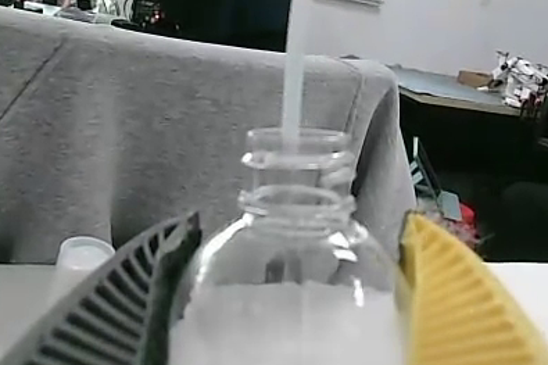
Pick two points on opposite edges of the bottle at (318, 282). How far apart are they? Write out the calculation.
Real size ≈ 3.5 cm
Edge pixels: (183, 278), (403, 285)
Size in pixels = √((403 - 183)² + (285 - 278)²) = 220 px
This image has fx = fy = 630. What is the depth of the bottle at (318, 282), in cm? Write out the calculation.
Distance = focal length · real size / size in pixels = 630 · 3.5 / 220 = 10.0 cm
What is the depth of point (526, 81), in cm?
209.8
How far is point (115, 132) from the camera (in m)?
0.459
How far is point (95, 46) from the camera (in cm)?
42.2
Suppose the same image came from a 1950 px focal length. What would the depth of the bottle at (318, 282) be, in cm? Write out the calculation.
Distance = focal length · real size / size in pixels = 1950 · 3.5 / 220 = 31.0 cm
